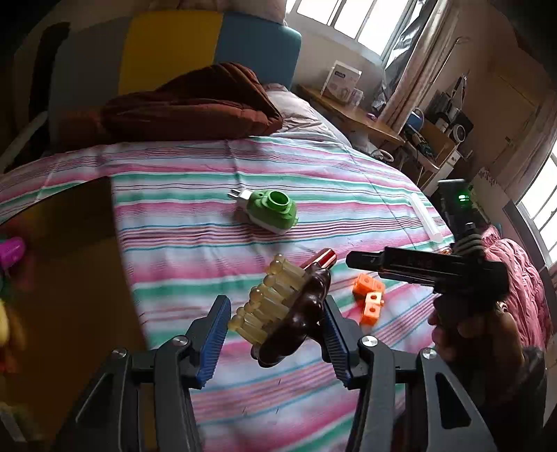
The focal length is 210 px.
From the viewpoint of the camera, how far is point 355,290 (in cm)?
25.4

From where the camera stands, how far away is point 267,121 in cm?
36.7

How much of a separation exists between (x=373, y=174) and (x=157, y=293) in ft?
1.764

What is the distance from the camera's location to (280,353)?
93 mm

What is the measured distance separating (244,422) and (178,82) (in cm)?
69.0

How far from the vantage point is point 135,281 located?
0.178 m

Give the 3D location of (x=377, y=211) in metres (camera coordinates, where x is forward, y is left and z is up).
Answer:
(0.393, -0.207, 0.061)

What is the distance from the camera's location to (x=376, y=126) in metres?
0.914

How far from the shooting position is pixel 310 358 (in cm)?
18.7

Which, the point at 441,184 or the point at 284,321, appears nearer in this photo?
the point at 284,321

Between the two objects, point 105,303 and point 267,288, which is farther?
point 105,303

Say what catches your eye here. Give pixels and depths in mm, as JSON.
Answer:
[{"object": "brown brush", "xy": [295, 323], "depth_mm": 95}, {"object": "striped bedspread", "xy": [348, 194], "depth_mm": 392}]

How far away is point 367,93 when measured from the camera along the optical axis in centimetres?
116.2

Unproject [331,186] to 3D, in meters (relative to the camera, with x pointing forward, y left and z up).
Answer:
(0.390, -0.109, 0.105)

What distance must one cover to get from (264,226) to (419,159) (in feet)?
5.425

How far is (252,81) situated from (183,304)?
0.484 m

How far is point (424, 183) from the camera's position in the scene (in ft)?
5.267

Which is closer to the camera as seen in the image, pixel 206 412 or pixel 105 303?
pixel 206 412
